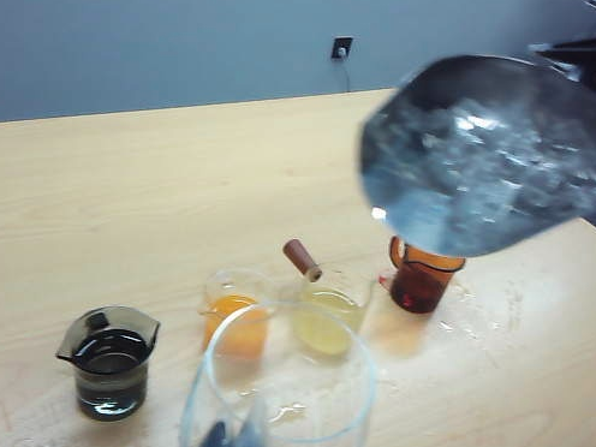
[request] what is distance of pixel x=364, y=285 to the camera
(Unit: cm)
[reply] 55.3 centimeters
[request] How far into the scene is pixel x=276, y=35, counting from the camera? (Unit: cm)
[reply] 212.5 centimeters
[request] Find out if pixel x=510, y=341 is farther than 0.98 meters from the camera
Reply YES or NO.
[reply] NO
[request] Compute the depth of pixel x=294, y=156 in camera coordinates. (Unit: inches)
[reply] 28.8 inches
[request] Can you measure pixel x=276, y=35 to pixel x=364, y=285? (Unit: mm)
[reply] 1767 millimeters
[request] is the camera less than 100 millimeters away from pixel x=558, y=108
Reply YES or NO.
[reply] NO
